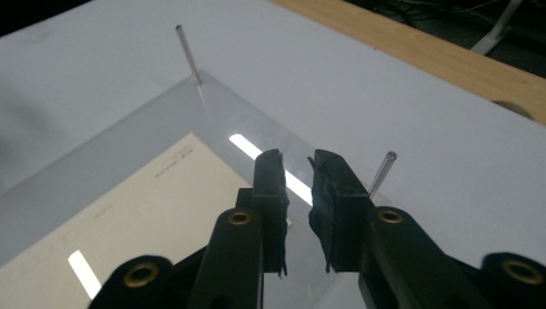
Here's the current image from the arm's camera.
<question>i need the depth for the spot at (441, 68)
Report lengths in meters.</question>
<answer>0.337 meters</answer>
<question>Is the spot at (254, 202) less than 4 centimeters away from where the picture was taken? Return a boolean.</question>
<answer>false</answer>
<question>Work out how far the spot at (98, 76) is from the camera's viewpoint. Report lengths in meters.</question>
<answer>0.330 meters</answer>
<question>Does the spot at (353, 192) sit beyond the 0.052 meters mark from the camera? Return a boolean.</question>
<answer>true</answer>
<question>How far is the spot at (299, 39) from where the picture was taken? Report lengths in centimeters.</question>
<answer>35.1 centimeters</answer>
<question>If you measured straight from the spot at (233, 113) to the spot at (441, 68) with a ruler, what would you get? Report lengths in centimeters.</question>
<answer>25.7 centimeters</answer>
